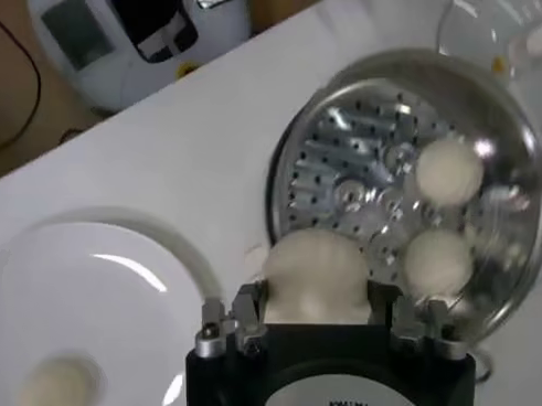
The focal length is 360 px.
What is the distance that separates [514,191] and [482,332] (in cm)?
17.0

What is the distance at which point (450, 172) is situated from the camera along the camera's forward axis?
38.2cm

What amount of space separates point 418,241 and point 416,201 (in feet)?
0.162

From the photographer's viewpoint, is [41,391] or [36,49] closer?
[41,391]

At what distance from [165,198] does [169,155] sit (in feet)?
0.198

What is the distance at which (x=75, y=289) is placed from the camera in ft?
1.600

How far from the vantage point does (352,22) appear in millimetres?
568

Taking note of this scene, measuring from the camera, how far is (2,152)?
1182mm

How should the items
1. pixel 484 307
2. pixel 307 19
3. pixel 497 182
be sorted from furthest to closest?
pixel 307 19 > pixel 497 182 > pixel 484 307

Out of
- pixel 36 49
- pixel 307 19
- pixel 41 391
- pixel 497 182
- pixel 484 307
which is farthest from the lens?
pixel 36 49

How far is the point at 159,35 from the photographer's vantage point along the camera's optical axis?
0.992 meters

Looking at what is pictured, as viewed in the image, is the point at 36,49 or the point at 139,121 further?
the point at 36,49

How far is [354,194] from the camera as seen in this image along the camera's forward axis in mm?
401

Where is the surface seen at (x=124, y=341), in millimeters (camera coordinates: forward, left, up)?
(497, 194, -185)

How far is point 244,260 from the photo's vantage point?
1.726 ft

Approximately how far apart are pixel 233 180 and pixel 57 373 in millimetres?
333

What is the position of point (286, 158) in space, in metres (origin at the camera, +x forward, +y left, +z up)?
(0.385, -0.017, 0.048)

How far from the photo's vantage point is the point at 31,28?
46.70 inches

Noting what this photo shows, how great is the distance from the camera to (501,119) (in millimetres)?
376

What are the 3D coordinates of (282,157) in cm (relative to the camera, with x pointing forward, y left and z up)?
(38.2, -1.3, 4.8)

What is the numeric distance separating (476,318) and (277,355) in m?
0.312

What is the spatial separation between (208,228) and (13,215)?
0.242m
